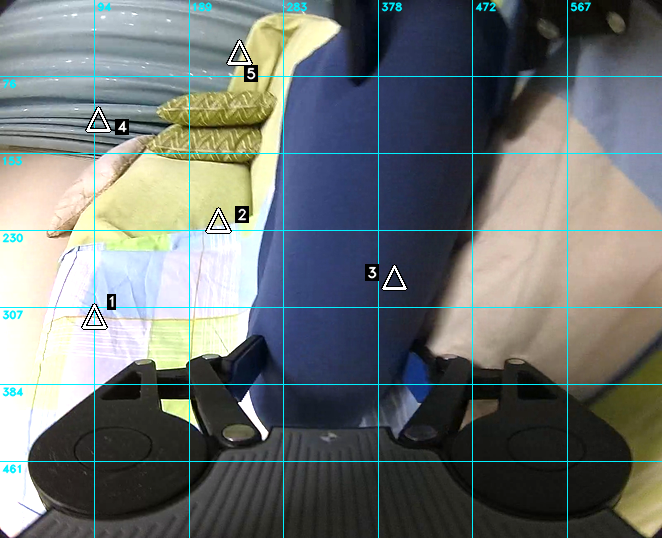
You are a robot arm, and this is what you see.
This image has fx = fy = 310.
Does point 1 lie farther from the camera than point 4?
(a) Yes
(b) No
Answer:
(b)
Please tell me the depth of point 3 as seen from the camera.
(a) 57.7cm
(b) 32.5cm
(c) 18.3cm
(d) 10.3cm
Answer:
(d)
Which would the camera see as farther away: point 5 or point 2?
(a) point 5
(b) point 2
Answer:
(a)
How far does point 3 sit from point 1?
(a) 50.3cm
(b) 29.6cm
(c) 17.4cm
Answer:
(a)
